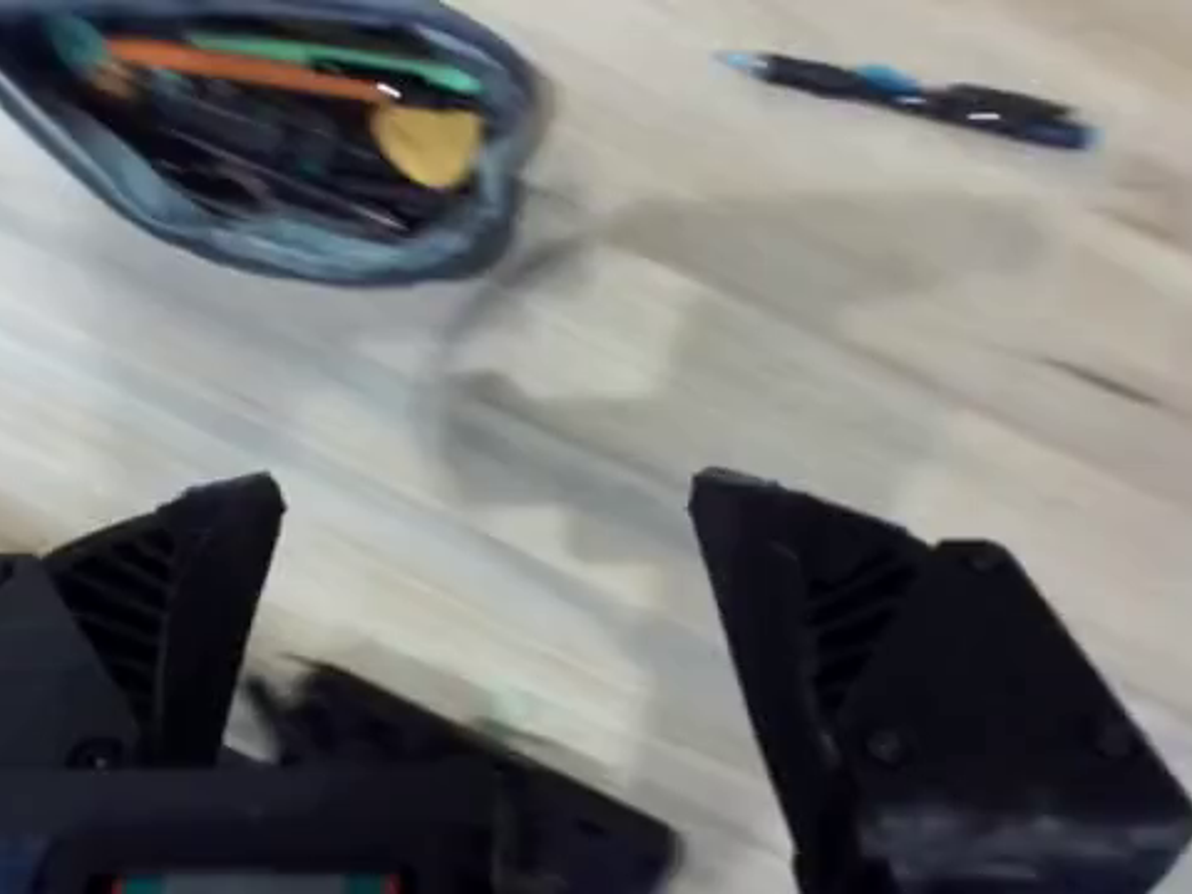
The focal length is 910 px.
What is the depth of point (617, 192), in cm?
38.3
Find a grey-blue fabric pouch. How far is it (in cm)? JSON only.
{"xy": [266, 244], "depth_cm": 31.9}
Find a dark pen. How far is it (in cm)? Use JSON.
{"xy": [1019, 115], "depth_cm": 35.2}
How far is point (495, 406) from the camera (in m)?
0.410
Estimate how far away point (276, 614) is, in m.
0.448
